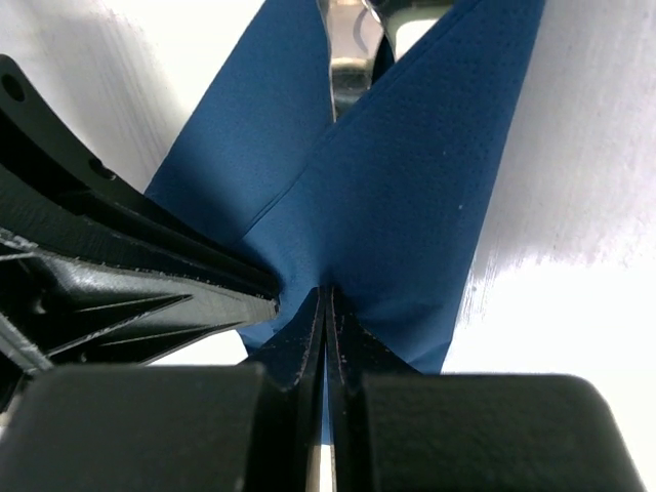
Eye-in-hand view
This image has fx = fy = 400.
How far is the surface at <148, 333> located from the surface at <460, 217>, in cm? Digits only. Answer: 12.4
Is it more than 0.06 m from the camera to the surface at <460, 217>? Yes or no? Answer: yes
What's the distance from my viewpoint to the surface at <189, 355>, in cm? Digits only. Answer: 25.5
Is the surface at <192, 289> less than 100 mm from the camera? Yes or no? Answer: no
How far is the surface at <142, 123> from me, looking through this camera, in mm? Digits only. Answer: 159
